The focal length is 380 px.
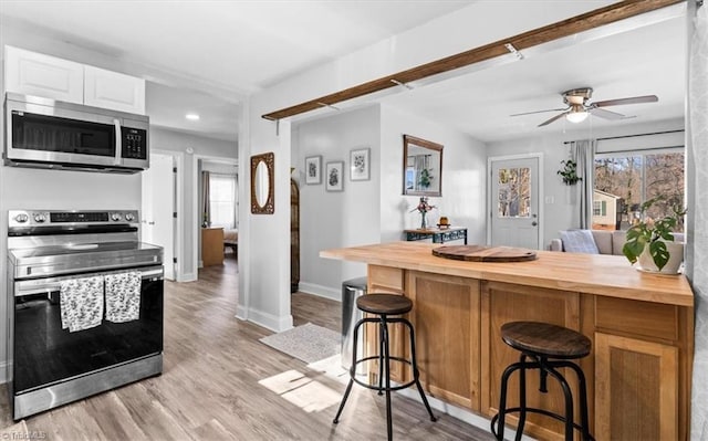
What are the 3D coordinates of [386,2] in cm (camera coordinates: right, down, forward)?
(20, -134, 231)

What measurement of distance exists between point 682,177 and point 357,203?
5.03 meters

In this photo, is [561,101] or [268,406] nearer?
[268,406]

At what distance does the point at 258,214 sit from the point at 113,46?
6.15 feet

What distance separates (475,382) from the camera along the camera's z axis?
203 cm

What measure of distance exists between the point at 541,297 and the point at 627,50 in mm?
2678

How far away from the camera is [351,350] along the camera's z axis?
9.13 feet

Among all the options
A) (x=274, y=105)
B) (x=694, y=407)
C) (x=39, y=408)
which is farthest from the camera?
(x=274, y=105)

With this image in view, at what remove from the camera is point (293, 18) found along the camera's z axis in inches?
98.7

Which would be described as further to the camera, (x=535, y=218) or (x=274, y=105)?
(x=535, y=218)

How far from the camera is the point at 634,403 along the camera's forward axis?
1561 mm

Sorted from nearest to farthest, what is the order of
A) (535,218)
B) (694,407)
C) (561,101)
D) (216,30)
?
(694,407) → (216,30) → (561,101) → (535,218)

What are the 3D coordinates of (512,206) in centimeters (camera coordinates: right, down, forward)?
(302, -27, 713)

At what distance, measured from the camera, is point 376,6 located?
234 cm

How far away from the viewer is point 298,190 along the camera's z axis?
18.0 ft

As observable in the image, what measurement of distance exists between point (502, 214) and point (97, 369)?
22.0 feet

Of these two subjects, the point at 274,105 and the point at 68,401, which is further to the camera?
the point at 274,105

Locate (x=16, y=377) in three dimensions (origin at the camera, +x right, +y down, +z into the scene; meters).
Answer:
(-1.91, 0.89, 2.12)

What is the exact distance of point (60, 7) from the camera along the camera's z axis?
2334 millimetres

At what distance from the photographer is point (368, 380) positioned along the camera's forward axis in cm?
255

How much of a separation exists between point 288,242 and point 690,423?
3103 millimetres

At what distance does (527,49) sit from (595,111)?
2.51m

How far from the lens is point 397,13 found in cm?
241
